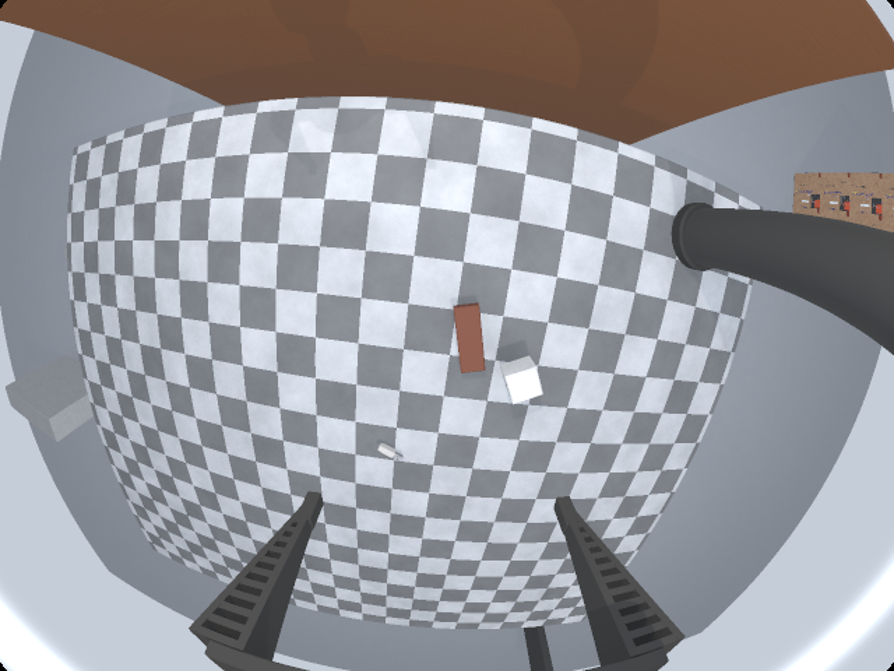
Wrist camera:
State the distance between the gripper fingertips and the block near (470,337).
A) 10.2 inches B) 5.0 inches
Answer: A)
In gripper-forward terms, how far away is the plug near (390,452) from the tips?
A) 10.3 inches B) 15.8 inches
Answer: A)
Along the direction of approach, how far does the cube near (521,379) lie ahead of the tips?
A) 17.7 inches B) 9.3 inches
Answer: B)
